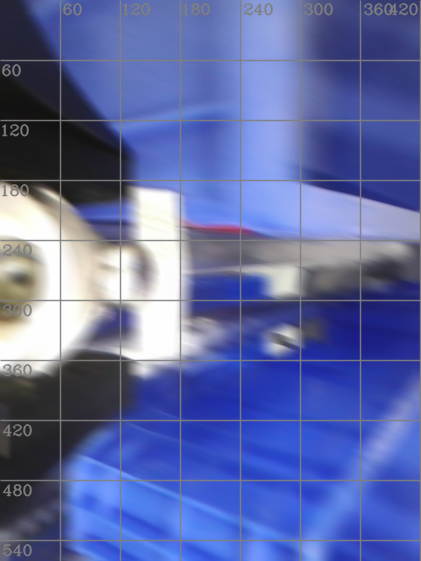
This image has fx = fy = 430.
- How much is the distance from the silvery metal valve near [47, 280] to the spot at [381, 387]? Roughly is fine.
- About 341 mm
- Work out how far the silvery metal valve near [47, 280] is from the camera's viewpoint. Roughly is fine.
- About 85 mm
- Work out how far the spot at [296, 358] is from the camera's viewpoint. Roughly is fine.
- About 464 mm
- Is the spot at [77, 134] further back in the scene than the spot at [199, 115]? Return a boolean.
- False
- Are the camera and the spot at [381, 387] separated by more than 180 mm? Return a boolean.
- True
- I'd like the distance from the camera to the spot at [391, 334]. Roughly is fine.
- About 505 mm
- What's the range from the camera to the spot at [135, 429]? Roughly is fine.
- About 307 mm
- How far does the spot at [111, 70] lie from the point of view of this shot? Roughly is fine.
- About 188 mm
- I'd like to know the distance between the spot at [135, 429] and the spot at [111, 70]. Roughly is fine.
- About 234 mm
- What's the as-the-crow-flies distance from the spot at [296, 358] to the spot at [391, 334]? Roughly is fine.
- About 126 mm
